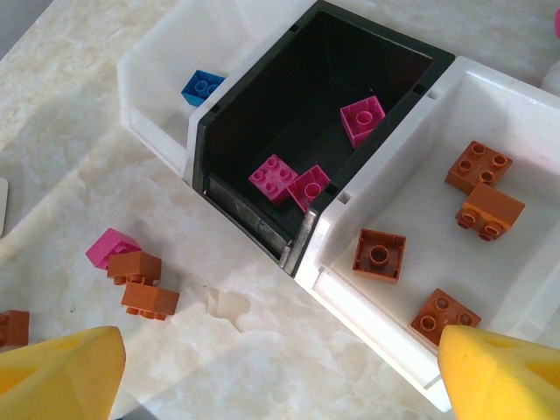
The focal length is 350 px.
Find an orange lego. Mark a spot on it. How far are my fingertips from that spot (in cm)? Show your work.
Where the fingertips would meet: pixel (282, 343), depth ≈ 9.3 cm
Orange lego: pixel (378, 260), depth ≈ 25.0 cm
Forward = object depth - fingertip depth = 25.0 - 9.3 = 15.7 cm
Right of the fingertips ≈ 7.1 cm
Down from the fingertips ≈ -0.1 cm
Distance = sqrt(forward^2 + right^2 + down^2) = sqrt(15.7^2 + 7.1^2 + (-0.1)^2) = 17.2 cm
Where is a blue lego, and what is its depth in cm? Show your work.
Position in the image: (203, 83)
Edge pixels: (187, 100), (211, 74)
Span in pixels = sqrt((211 - 187)^2 + (100 - 74)^2) = 35 px
True span ≈ 3.6 cm
Depth = focal length * true span / span in pixels = 350 * 3.6 / 35 = 36.0 cm
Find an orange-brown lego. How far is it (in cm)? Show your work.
Position in the image: (442, 311)
Edge pixels: (432, 341), (459, 302)
Span in pixels = sqrt((459 - 432)^2 + (341 - 302)^2) = 47 px
True span ≈ 3.1 cm
Depth = focal length * true span / span in pixels = 350 * 3.1 / 47 = 23.1 cm
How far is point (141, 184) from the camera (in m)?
0.353
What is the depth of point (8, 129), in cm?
44.1
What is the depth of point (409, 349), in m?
0.202
